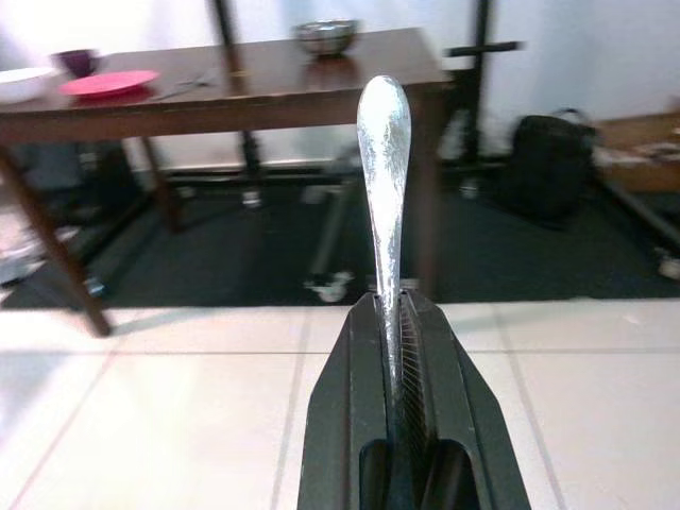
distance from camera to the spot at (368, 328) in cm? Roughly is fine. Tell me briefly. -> Roughly 9 centimetres.
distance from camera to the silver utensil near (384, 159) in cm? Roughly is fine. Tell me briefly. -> Roughly 11 centimetres.
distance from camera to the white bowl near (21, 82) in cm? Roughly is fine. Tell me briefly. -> Roughly 86 centimetres.
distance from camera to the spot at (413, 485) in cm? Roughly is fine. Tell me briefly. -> Roughly 7 centimetres.
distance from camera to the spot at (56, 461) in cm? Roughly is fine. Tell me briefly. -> Roughly 90 centimetres.
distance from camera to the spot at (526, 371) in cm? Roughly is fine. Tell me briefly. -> Roughly 97 centimetres.
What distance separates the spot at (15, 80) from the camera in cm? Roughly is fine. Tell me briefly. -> Roughly 85 centimetres.
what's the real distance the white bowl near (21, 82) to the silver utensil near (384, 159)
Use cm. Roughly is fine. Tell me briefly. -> Estimated: 105 centimetres.
